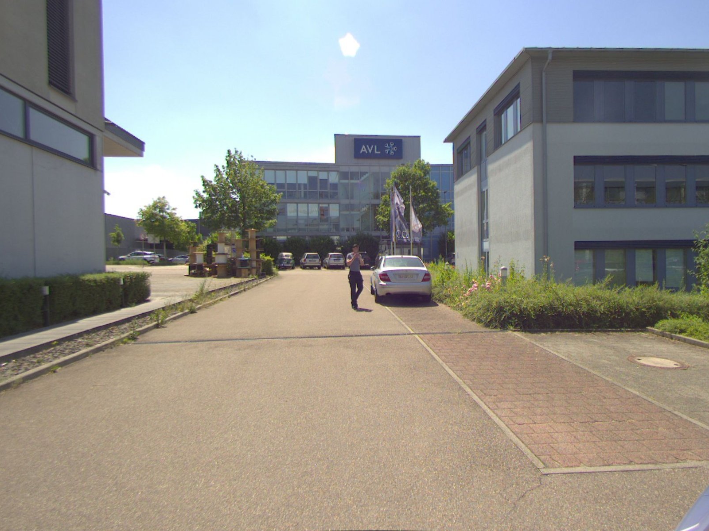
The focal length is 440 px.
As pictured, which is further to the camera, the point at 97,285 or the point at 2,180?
the point at 97,285

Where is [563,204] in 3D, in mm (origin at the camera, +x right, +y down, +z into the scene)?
(8024, -2253, 16463)

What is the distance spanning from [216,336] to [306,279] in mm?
17014

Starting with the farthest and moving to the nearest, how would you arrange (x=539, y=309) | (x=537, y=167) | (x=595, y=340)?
1. (x=537, y=167)
2. (x=539, y=309)
3. (x=595, y=340)

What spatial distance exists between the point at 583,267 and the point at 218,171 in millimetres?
33068

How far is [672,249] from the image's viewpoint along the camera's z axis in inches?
661

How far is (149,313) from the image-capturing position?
34.1ft

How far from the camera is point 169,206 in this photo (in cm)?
4611

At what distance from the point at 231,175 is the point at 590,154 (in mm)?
29367

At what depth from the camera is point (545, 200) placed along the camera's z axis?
1646 centimetres

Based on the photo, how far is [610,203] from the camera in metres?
16.6

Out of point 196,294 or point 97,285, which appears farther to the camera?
point 196,294

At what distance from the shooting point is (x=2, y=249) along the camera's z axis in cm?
910

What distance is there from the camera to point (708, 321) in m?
7.88

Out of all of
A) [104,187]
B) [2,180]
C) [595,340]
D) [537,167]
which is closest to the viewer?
[595,340]

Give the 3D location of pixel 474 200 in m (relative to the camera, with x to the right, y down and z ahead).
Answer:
(6.94, -3.60, 25.00)

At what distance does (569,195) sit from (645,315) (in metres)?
8.78

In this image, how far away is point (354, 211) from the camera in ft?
167

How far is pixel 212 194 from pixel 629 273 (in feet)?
105

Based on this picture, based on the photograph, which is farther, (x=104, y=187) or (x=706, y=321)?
(x=104, y=187)

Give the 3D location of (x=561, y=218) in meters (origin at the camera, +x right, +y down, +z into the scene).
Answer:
(7.94, -1.73, 16.47)

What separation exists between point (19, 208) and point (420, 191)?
118 feet

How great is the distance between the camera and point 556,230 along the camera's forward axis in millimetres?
16502
